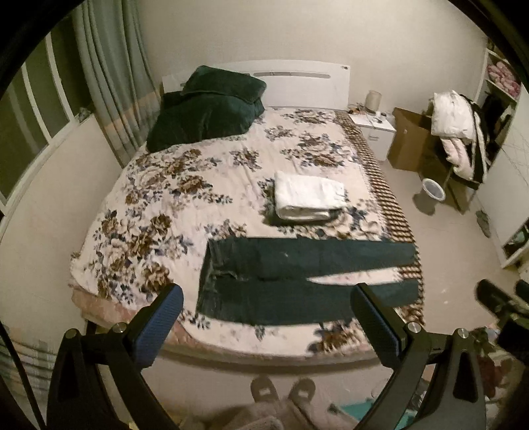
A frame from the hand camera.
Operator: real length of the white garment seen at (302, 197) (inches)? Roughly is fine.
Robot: I make the white garment seen at (302, 197) about 11 in.
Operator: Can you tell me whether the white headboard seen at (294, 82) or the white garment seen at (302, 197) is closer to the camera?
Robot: The white garment is closer.
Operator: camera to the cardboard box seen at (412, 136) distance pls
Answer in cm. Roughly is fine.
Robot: Close to 140 cm.
